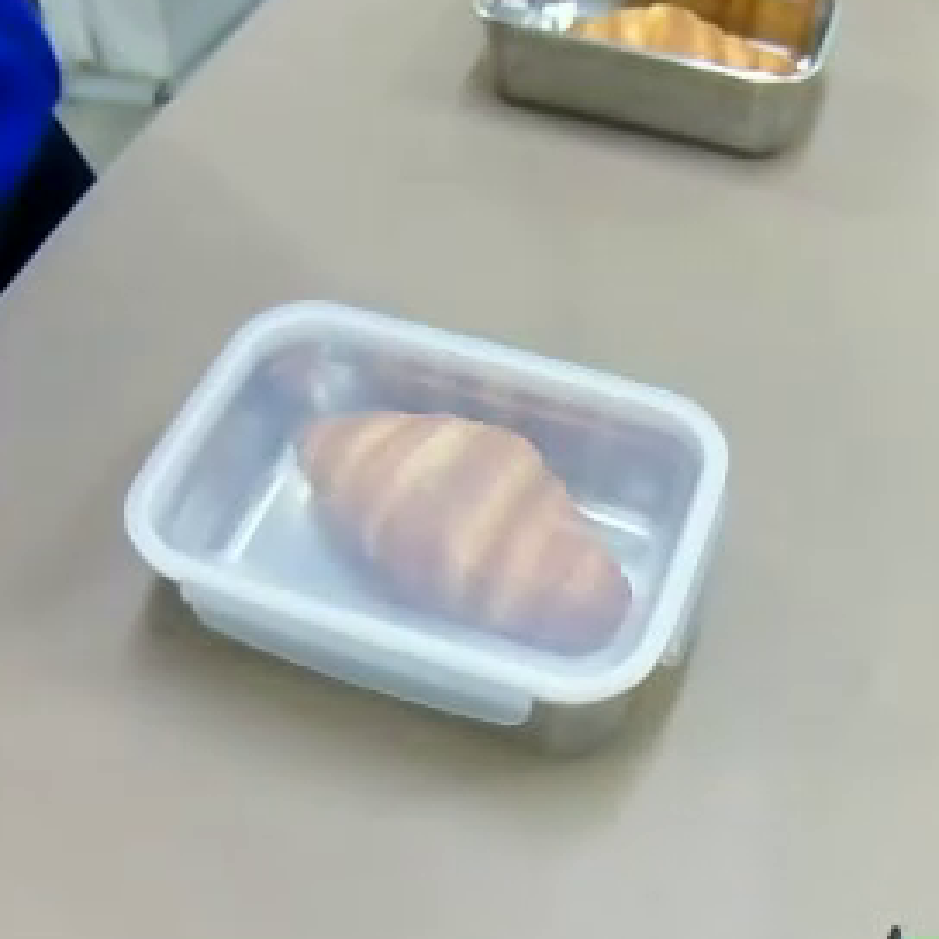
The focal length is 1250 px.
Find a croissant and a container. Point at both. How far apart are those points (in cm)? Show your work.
Croissant: pixel (447, 502), depth ≈ 43.7 cm
Container: pixel (222, 502), depth ≈ 45.8 cm
Gap across the image ≈ 8.5 cm
Depth gap = 45.8 - 43.7 = 2.1 cm
Total distance = sqrt(gap across the image^2 + depth gap^2) = sqrt(8.5^2 + 2.1^2) = 8.8 cm
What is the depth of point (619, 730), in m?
0.438
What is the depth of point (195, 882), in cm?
40.5
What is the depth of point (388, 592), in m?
0.461
